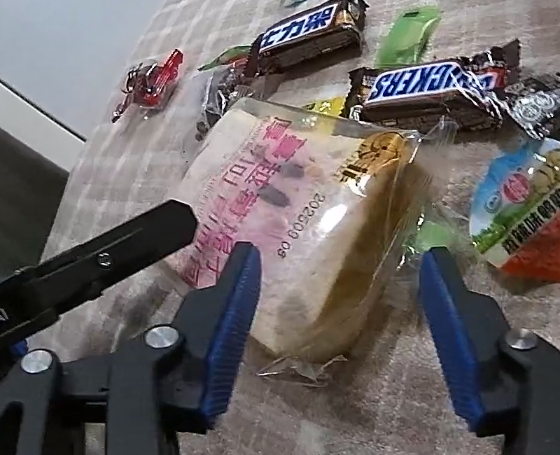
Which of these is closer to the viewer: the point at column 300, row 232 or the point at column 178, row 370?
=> The point at column 178, row 370.
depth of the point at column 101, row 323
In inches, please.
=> About 10.1 inches.
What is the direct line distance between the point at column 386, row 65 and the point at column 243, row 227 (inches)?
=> About 4.1 inches.
